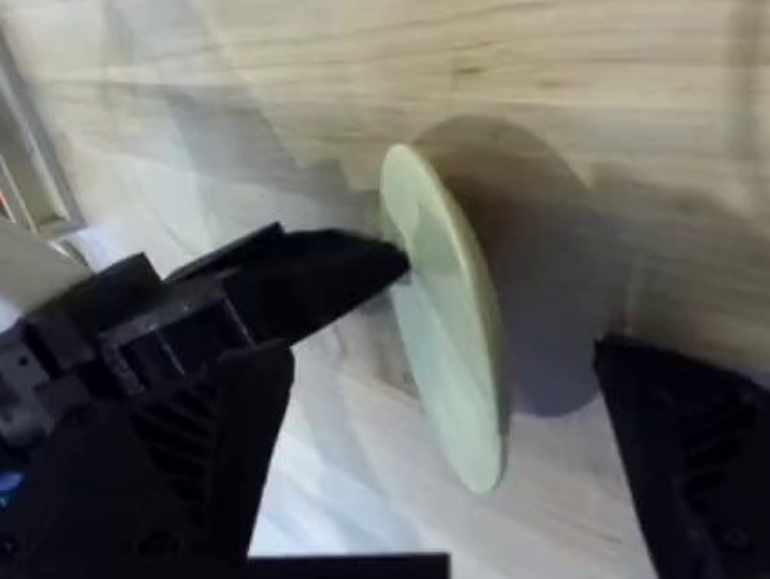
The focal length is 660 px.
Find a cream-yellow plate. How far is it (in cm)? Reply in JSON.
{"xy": [443, 250], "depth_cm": 18.8}
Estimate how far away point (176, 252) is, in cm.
43.8
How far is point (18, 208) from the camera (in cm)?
54.0
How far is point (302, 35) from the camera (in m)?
0.24
